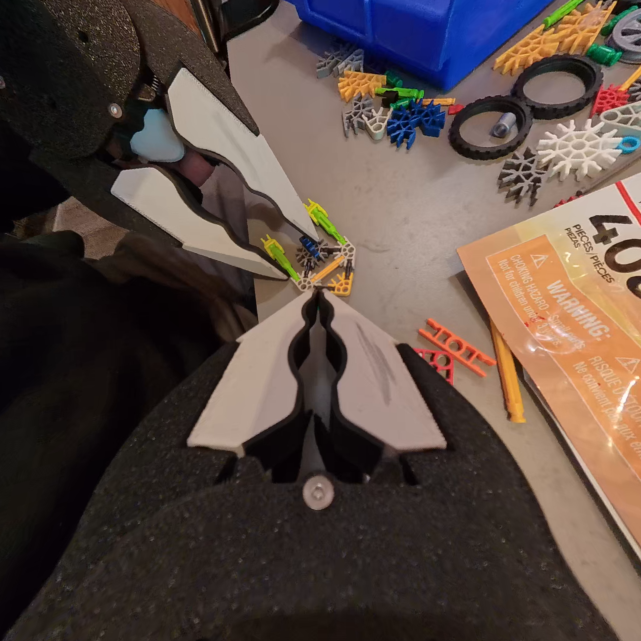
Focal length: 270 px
Find the depth of pixel x=172, y=141.
(A) 40 mm
(B) 78 mm
(C) 153 mm
(D) 301 mm
C
Find the depth of pixel x=543, y=438.
(A) 61 mm
(B) 86 mm
(C) 122 mm
C
Find the depth of pixel x=23, y=395.
(A) 81 mm
(B) 135 mm
B
Find the depth of pixel x=596, y=441.
(A) 110 mm
(B) 50 mm
(C) 241 mm
A
Find the depth of pixel x=120, y=63.
(A) 37 mm
(B) 79 mm
(C) 116 mm
(D) 55 mm
C
Find the depth of pixel x=255, y=444.
(A) 92 mm
(B) 64 mm
(C) 44 mm
(D) 31 mm
B
Guess how far pixel x=158, y=441 is from the lens.
(A) 92 mm
(B) 188 mm
(C) 131 mm
(D) 64 mm
D
Measure the straight-line distance from pixel x=255, y=444 to pixel x=543, y=438.
(A) 80 mm
(B) 49 mm
(C) 30 mm
(D) 132 mm
D
